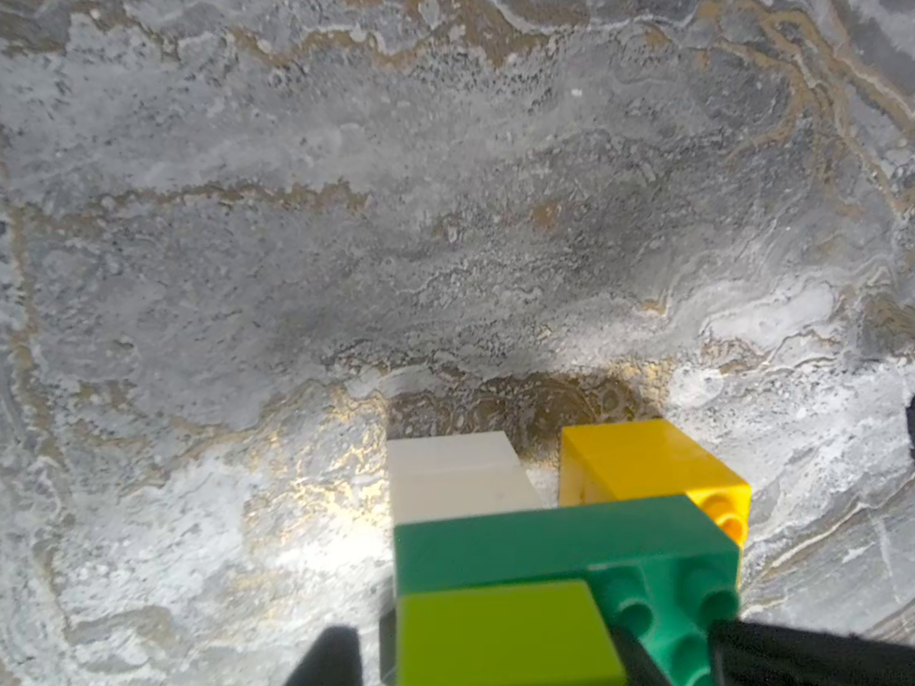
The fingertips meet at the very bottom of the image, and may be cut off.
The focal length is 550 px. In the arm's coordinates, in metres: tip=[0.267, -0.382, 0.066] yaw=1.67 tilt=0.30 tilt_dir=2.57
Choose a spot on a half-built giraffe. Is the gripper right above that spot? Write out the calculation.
Half-built giraffe: pixel (546, 547)
Going straight down, the gripper lands at: (479, 663)
Gap right in the picture ≈ 0.012 m
Gap up in the picture ≈ 0.019 m
Picture right, in the arm's axes = (cos(yaw), sin(yaw)) = (cos(1.67), sin(1.67)) = (-0.099, 0.995)
Picture up, in the arm's axes = (-sin(yaw), cos(yaw)) = (-0.995, -0.099)
Move = gap right × picture right + gap up × picture up = 0.012 × (-0.099, 0.995) + 0.019 × (-0.995, -0.099) = (-0.020, 0.010) m
Goal = tip + move = (0.267, -0.382) + (-0.020, 0.010) = (0.247, -0.372) m
Length of the move = √((-0.020)² + 0.010²) = 0.022 m
Lined up (within 0.02 m)? 0.022 ≥ 0.02, so no
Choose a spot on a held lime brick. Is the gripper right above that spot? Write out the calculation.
Held lime brick: pixel (501, 640)
Going straight down, the gripper lands at: (479, 663)
Gap right in the picture ≈ 0.000 m
Gap up in the picture ≈ 0.018 m
Picture right, in the arm's axes = (cos(yaw), sin(yaw)) = (cos(1.67), sin(1.67)) = (-0.099, 0.995)
Picture up, in the arm's axes = (-sin(yaw), cos(yaw)) = (-0.995, -0.099)
Move = gap right × picture right + gap up × picture up = 0.000 × (-0.099, 0.995) + 0.018 × (-0.995, -0.099) = (-0.018, -0.002) m
Goal = tip + move = (0.267, -0.382) + (-0.018, -0.002) = (0.249, -0.384) m
Length of the move = √((-0.018)² + (-0.002)²) = 0.018 m
Lined up (within 0.02 m)? 0.018 < 0.02, so yes
